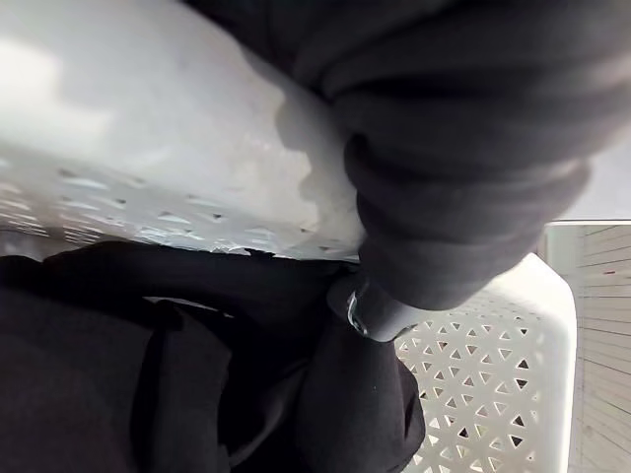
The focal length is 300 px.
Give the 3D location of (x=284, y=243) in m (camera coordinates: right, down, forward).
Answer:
(-0.011, -0.001, 0.084)

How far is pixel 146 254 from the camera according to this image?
3.78 inches

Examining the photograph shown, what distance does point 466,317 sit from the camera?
0.18m

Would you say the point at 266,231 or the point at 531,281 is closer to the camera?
the point at 266,231

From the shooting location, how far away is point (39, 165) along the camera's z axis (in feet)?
0.18

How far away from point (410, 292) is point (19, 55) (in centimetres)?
8.1

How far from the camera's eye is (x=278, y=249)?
0.09m

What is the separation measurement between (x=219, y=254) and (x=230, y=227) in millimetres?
28

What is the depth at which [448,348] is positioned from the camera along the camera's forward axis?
18.2 cm

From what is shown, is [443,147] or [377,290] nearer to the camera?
[443,147]

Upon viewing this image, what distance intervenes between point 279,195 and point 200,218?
2.1cm

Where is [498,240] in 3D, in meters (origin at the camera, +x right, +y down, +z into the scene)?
(0.035, -0.001, 0.060)

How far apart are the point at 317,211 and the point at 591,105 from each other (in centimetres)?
4.9

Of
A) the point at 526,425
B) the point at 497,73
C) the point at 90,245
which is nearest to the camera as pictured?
the point at 497,73

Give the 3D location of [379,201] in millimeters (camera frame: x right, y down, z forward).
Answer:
(11, -9, 61)

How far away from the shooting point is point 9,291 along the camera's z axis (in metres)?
0.07

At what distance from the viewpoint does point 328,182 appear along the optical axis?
65 millimetres

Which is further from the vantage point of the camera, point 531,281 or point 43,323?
point 531,281

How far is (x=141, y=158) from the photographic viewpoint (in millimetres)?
51

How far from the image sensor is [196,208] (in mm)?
65

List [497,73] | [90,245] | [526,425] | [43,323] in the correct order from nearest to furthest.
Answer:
[497,73] → [43,323] → [90,245] → [526,425]

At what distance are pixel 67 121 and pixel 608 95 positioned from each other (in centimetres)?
8.1

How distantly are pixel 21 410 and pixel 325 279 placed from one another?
75 mm
